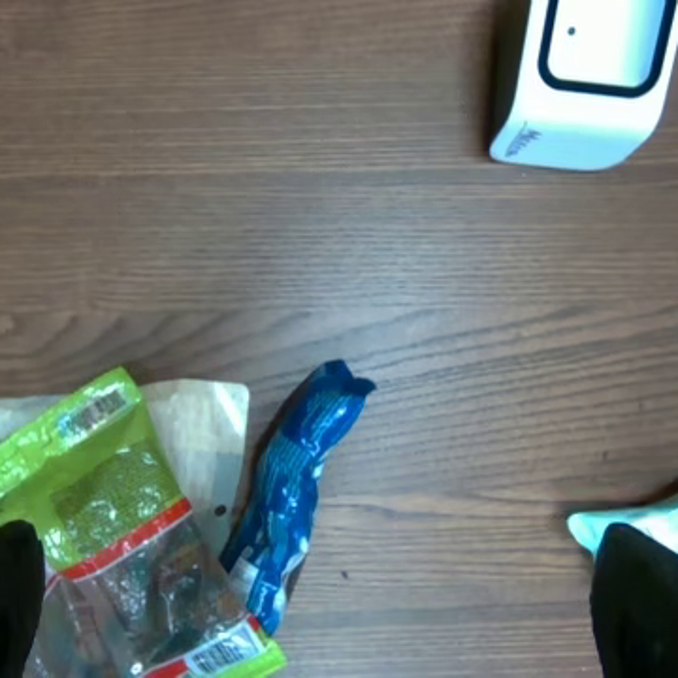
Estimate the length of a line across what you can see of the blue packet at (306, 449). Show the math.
Actual span ≈ 14.9 cm
Endpoints: (246, 600), (341, 362)
Span in pixels = sqrt((341 - 246)^2 + (600 - 362)^2) = 256 px
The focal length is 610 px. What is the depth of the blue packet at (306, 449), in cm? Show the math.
Depth = focal length * actual span / span in pixels = 610 * 14.9 / 256 = 35.5 cm
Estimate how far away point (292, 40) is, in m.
0.410
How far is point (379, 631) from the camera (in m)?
0.391
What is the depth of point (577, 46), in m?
0.345
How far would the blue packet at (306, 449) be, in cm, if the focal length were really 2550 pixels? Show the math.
Depth = focal length * actual span / span in pixels = 2550 * 14.9 / 256 = 148.4 cm
